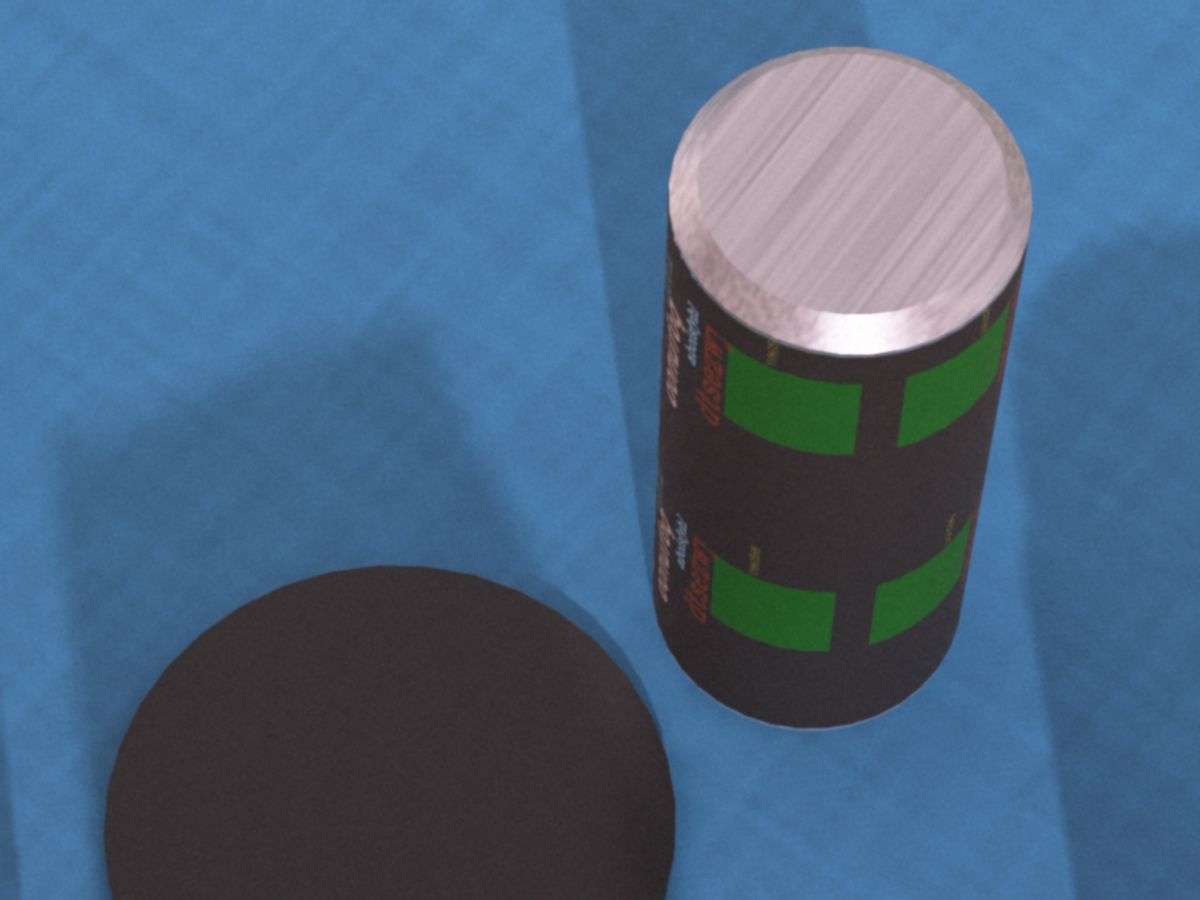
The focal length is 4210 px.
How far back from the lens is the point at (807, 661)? 27.1 inches.
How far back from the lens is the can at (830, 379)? 23.9 inches.
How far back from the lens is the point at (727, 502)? 25.7 inches.
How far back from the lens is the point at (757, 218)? 23.9 inches.
